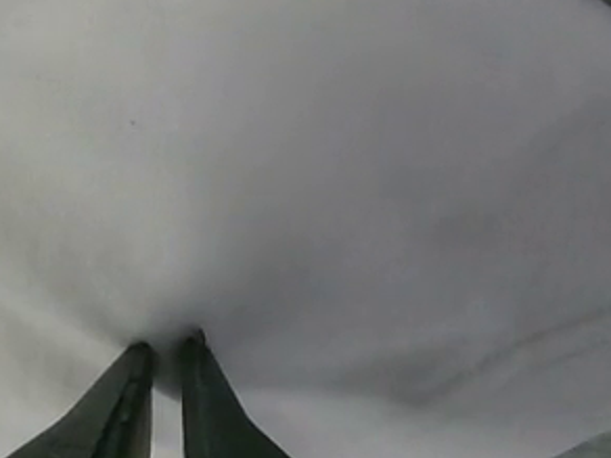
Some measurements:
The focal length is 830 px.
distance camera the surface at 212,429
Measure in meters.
0.101 m
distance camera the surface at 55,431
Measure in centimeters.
9.8 cm
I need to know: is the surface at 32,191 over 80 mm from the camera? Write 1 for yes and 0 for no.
1
